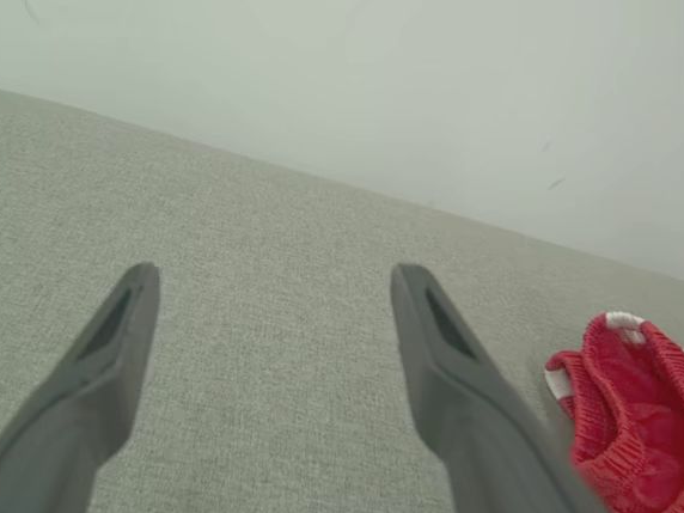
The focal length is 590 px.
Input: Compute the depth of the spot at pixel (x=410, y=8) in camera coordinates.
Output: It's 20.7 inches away.
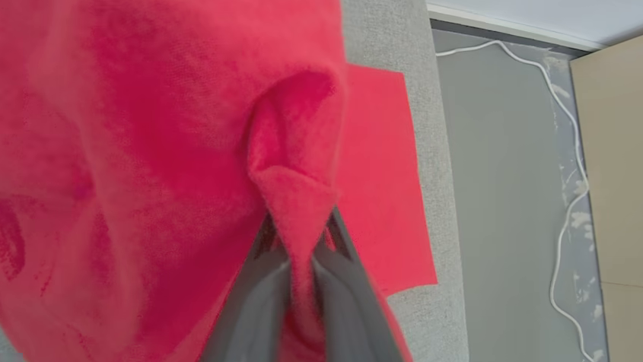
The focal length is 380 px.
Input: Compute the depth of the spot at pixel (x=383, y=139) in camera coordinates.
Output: It's 10.7 inches away.
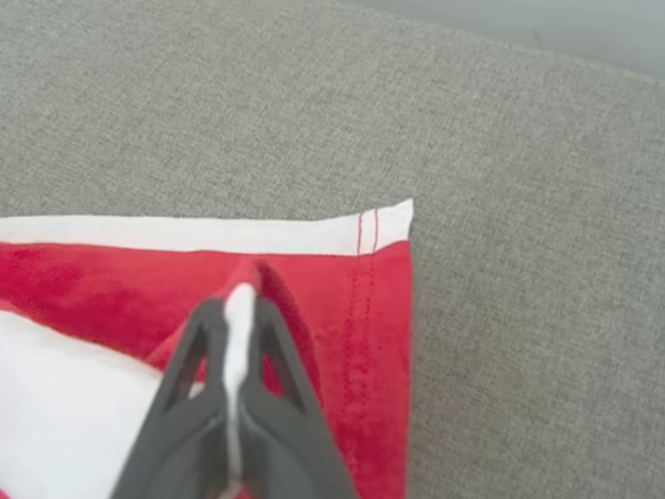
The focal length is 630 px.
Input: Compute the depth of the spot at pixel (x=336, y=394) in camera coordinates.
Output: It's 7.2 inches away.
